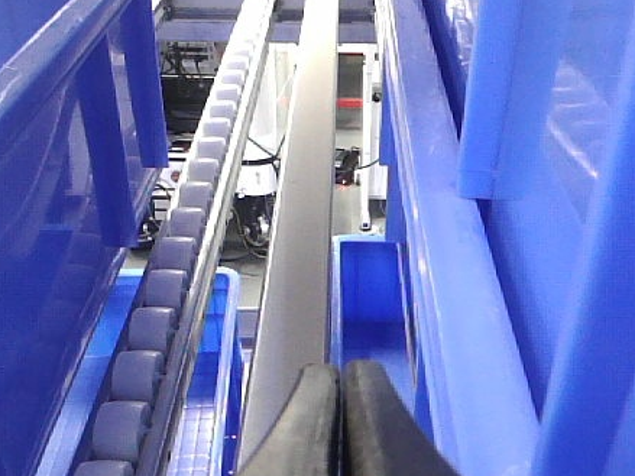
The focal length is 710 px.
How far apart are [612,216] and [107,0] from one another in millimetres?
331

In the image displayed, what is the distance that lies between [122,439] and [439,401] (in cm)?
23.9

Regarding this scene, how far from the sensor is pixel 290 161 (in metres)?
0.558

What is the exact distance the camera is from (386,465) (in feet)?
0.276

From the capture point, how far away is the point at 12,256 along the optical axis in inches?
11.45

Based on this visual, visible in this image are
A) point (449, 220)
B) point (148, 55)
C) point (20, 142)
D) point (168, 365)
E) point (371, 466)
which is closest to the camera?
point (371, 466)

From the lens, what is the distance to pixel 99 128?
391 mm

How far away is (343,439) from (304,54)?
0.689 m

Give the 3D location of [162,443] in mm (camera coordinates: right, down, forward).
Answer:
(-77, 103, 360)

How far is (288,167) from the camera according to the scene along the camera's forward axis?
55.0 cm

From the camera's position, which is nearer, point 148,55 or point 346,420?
point 346,420

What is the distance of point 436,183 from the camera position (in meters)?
0.221

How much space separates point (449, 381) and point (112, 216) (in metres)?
0.323

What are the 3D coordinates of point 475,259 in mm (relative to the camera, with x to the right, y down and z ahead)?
(41, 6, 185)

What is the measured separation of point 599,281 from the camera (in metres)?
0.090

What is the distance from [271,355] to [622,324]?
11.31 inches

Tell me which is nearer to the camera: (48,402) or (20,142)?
(20,142)

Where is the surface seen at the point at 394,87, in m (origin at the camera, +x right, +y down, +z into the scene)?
(0.036, -0.070, 0.331)

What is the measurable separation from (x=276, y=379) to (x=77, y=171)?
0.490 ft

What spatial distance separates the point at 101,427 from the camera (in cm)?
35.2

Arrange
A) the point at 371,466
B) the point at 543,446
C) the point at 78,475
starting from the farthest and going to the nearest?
the point at 78,475 → the point at 543,446 → the point at 371,466

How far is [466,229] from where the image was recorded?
0.197m

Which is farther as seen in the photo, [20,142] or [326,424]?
[20,142]
